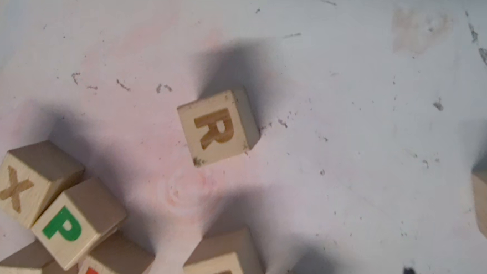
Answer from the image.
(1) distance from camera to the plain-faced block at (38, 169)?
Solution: 202 mm
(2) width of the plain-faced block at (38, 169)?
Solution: 33 mm
